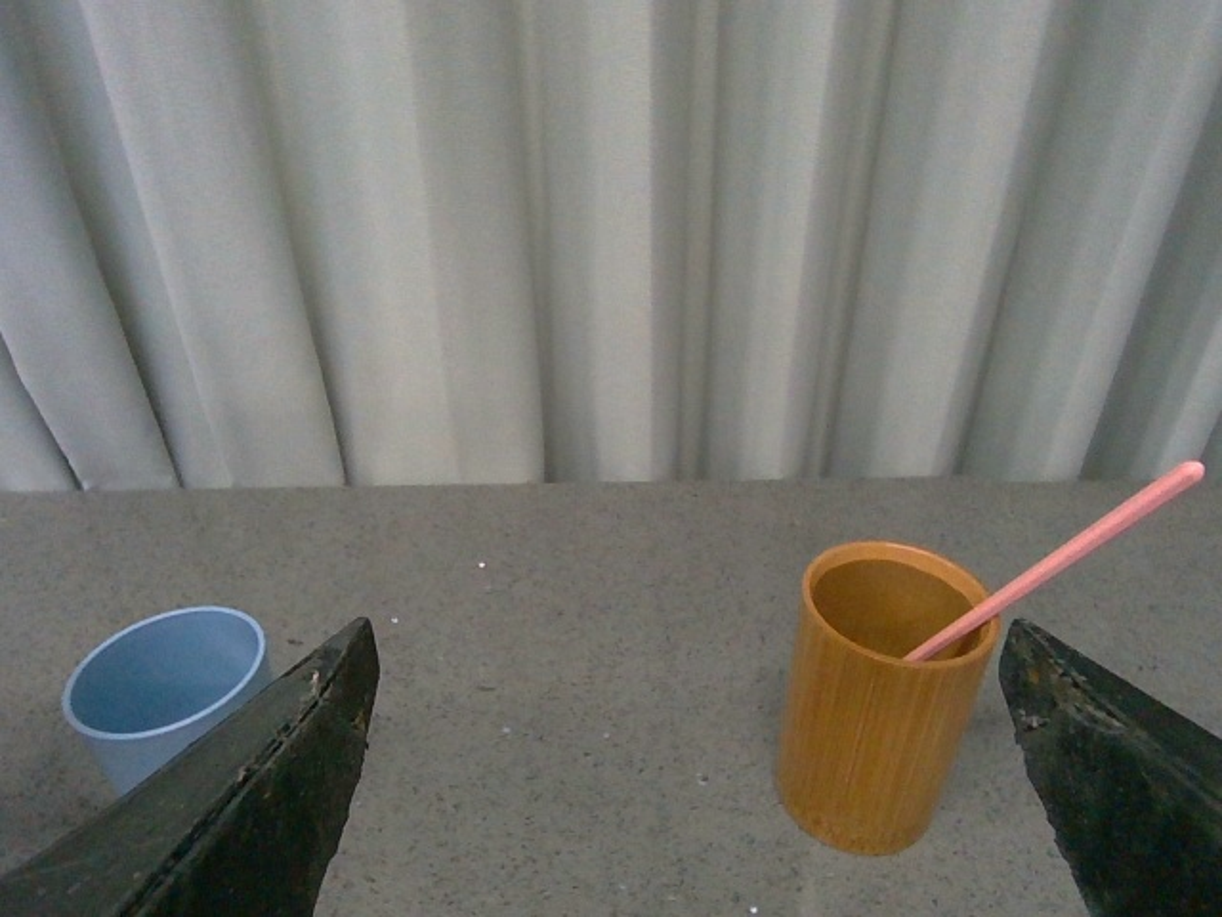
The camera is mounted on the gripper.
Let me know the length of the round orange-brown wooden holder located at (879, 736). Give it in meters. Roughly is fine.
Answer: Approximately 0.15 m.
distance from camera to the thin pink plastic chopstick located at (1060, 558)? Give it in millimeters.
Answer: Approximately 300 mm.
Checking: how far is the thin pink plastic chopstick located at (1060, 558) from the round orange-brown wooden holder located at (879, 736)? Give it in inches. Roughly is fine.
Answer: Approximately 4 in.
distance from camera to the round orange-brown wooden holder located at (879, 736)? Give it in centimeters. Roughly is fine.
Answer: Approximately 33 cm.
